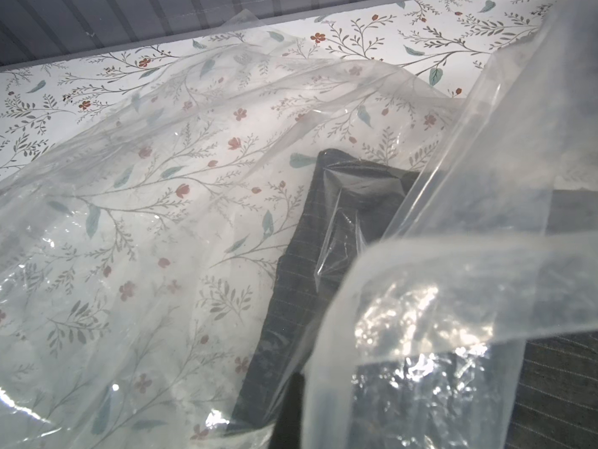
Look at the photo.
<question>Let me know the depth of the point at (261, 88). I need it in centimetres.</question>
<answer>Roughly 34.6 centimetres.</answer>
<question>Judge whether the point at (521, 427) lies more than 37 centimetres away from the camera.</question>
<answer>No.</answer>
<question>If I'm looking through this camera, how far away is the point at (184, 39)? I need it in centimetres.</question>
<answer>Roughly 40.2 centimetres.</answer>
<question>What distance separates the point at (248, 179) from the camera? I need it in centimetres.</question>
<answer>Roughly 30.1 centimetres.</answer>
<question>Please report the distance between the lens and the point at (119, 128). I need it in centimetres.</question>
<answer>Roughly 35.1 centimetres.</answer>
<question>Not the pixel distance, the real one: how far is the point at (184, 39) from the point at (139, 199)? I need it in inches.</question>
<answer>Roughly 9.3 inches.</answer>
